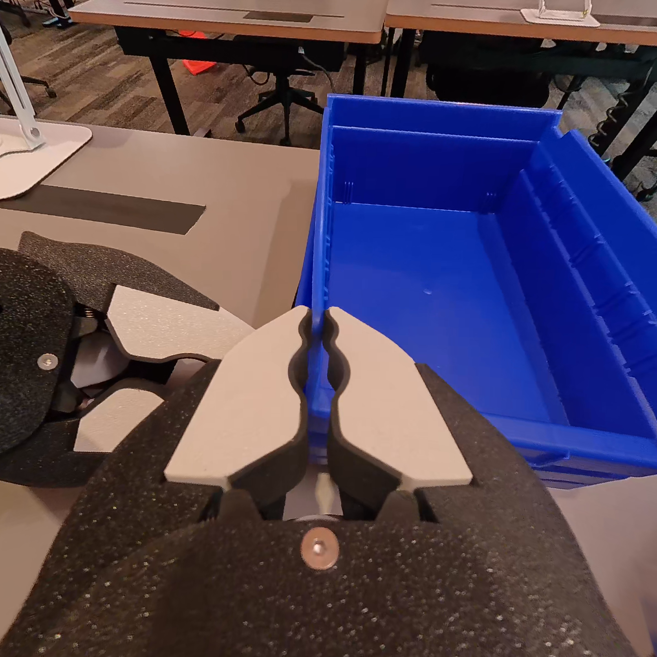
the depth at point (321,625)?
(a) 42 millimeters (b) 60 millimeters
a
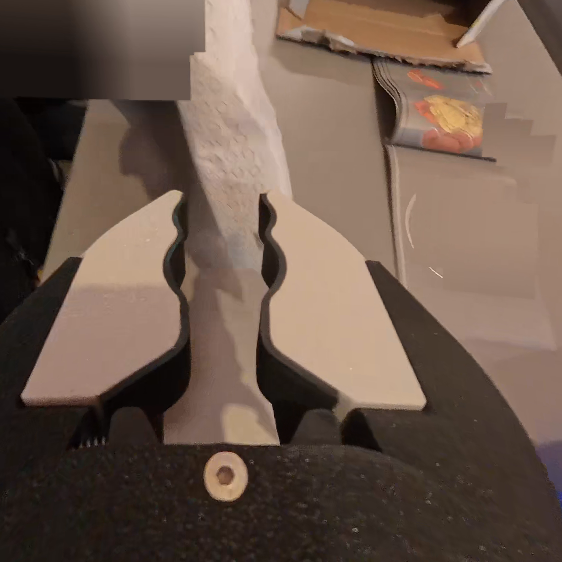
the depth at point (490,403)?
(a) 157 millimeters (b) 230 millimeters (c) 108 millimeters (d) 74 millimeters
d
